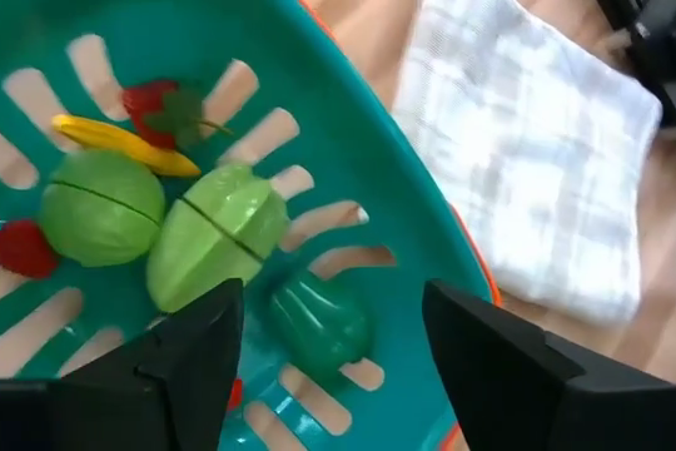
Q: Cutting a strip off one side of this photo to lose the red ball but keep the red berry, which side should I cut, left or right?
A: left
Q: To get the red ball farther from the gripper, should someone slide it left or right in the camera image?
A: left
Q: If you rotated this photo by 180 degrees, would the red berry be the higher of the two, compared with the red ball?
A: no
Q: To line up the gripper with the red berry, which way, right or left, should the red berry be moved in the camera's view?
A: right
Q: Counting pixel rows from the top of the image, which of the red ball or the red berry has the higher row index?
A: the red ball
